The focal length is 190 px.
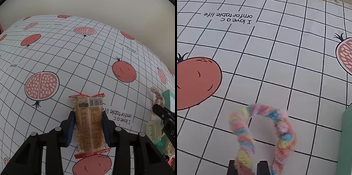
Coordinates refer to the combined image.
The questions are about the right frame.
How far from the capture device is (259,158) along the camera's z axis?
14.5 centimetres

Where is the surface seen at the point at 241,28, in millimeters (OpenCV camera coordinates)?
(-26, -71, 222)

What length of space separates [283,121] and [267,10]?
161 millimetres

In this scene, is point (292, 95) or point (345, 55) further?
point (345, 55)

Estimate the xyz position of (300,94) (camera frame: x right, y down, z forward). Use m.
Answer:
(0.034, 0.006, 0.178)

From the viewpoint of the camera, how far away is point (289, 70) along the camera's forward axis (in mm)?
192

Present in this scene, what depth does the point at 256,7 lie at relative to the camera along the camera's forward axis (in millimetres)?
246

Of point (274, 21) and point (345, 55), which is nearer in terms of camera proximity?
point (345, 55)

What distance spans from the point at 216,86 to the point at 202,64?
3.2cm

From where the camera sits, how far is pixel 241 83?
18.1 centimetres

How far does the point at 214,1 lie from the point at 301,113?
0.662 ft

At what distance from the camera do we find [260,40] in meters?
0.212

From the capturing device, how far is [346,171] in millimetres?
121

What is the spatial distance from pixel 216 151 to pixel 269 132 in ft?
0.156

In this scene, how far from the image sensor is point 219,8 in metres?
0.244

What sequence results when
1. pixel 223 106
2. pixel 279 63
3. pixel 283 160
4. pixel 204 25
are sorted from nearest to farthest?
pixel 283 160, pixel 223 106, pixel 279 63, pixel 204 25

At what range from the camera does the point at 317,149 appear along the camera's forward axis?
0.151 metres

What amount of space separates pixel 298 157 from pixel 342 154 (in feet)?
0.123

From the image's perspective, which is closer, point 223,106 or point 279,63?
point 223,106

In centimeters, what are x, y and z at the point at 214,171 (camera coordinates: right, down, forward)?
(-3.9, 6.6, 13.7)

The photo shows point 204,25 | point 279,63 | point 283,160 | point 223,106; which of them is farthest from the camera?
point 204,25

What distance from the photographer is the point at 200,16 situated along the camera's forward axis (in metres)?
0.234

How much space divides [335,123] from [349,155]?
42 millimetres
